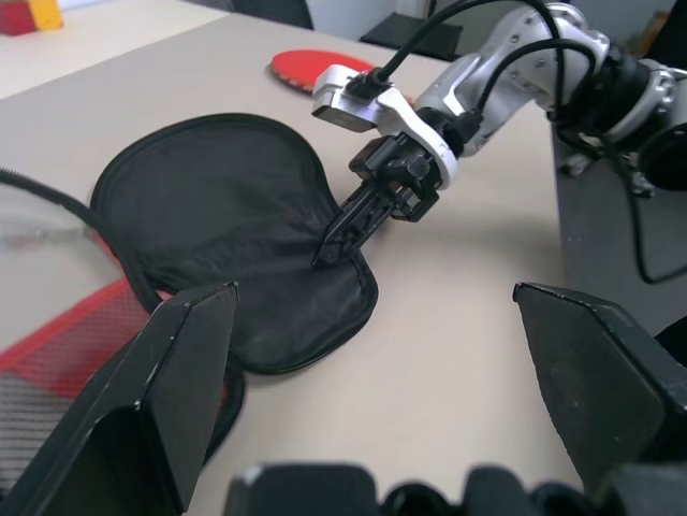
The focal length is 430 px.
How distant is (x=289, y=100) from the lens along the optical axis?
0.518m

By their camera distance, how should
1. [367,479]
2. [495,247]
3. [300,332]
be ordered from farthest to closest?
1. [495,247]
2. [300,332]
3. [367,479]

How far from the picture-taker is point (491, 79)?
0.284 metres

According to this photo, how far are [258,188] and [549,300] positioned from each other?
0.307 meters

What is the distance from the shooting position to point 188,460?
0.229ft

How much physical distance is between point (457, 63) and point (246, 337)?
0.239m

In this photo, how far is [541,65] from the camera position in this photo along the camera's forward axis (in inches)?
11.06

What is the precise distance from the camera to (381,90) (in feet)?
0.873

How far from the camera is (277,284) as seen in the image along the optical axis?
0.296 metres

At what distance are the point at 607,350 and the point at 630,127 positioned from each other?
29.1 centimetres

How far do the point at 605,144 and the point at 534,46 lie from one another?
9.7 cm

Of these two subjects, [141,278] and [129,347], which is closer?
[129,347]

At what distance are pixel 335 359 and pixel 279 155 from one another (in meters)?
0.223

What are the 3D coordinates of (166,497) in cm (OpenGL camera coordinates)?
(-2.8, -3.7, -6.6)

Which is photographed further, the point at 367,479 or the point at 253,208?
the point at 253,208

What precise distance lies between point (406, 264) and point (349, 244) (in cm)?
5.9

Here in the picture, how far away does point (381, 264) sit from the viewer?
335 millimetres

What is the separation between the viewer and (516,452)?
23.9cm

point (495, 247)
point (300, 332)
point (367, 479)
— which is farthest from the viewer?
point (495, 247)

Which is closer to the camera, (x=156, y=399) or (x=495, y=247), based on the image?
(x=156, y=399)

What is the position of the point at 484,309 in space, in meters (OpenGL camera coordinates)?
(0.104, -0.037, -0.317)

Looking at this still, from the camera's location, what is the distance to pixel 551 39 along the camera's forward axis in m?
0.265

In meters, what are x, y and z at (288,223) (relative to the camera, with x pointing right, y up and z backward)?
(-0.045, 0.028, -0.338)
